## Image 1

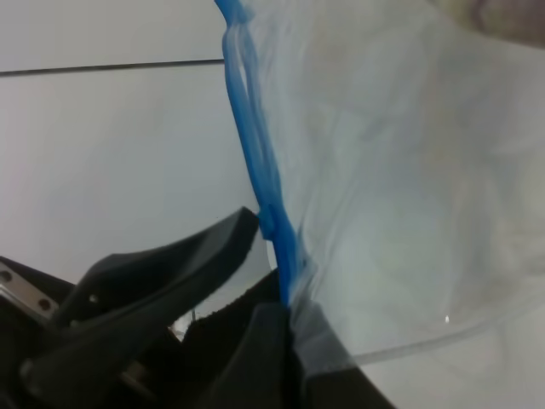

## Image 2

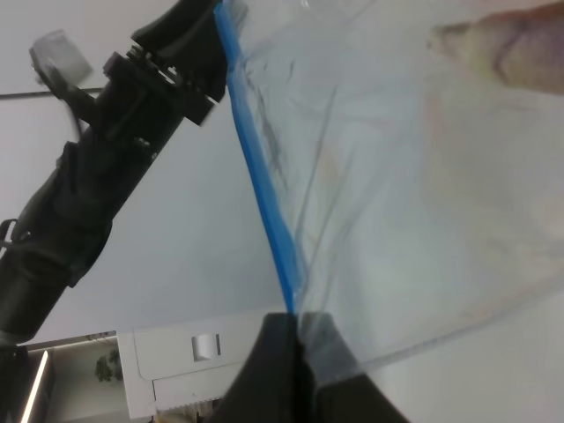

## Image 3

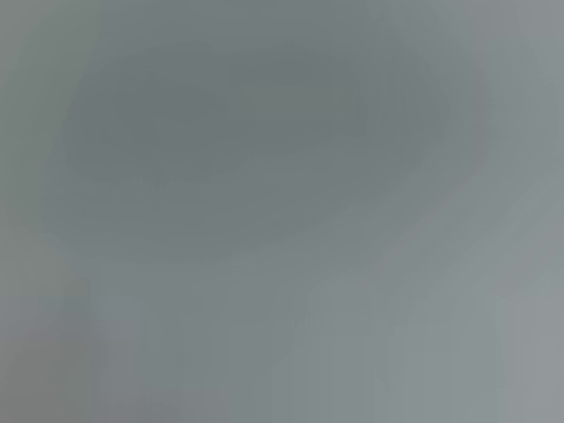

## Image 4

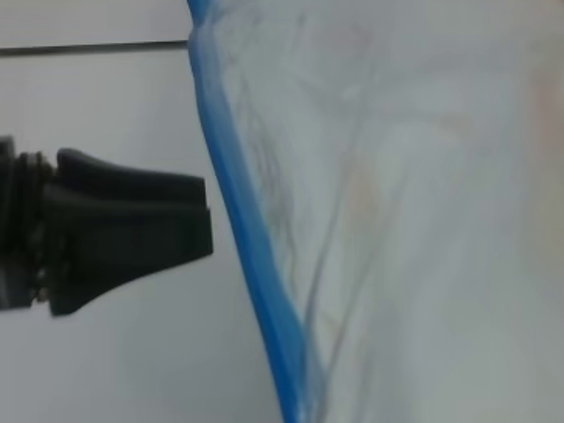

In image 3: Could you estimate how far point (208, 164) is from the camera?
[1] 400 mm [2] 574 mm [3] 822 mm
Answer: 1
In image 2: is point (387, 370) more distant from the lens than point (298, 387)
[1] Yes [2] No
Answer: 1
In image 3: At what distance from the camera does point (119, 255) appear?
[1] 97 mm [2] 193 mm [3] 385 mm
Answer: 3
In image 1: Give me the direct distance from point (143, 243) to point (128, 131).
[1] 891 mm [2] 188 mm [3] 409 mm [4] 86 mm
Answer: 2
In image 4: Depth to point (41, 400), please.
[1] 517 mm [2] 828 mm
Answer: 2
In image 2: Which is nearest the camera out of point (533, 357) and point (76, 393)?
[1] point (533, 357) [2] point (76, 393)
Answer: 1
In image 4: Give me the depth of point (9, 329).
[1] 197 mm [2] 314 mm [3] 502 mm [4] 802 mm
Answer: 4
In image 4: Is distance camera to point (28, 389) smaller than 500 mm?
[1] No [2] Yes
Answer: 1
